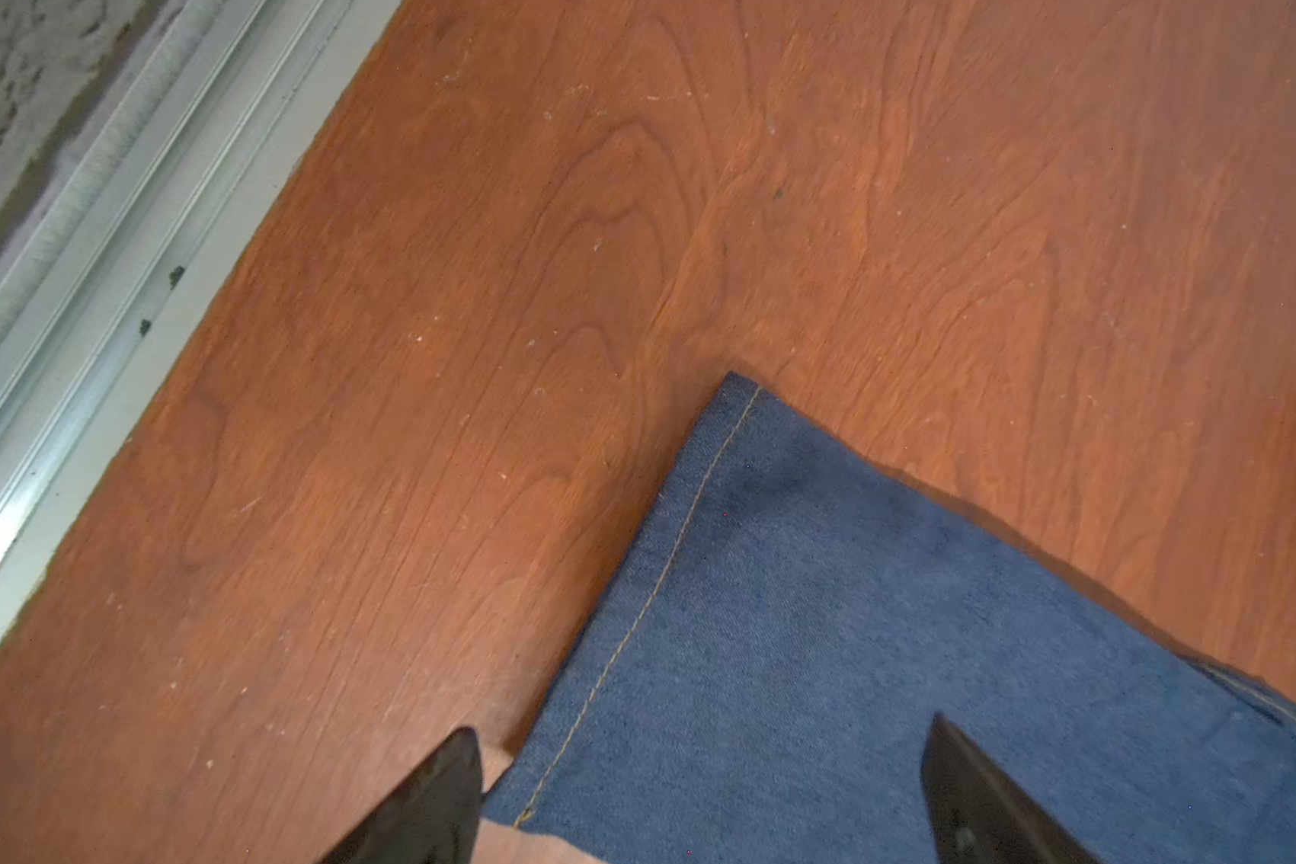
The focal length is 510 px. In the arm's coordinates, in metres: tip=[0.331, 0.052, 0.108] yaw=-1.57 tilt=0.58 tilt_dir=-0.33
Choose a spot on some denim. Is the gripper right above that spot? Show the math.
Denim: at (811, 609)
Spot straight below the gripper: (647, 622)
Offset right in the picture ~ 0.063 m
Offset up in the picture ~ 0.001 m
Picture right, in the arm's axes = (cos(yaw), sin(yaw)) = (cos(-1.57), sin(-1.57)) = (0.001, -1.000)
Picture up, in the arm's axes = (-sin(yaw), cos(yaw)) = (1.000, 0.001)
Move = offset right * picture right + offset up * picture up = 0.063 * (0.001, -1.000) + 0.001 * (1.000, 0.001) = (0.001, -0.063) m
Target = tip + move = (0.331, 0.052) + (0.001, -0.063) = (0.332, -0.011) m
Distance to move = sqrt(0.001**2 + (-0.063)**2) = 0.063 m
Lined up (within 0.02 m)? 0.063 >= 0.02, so no
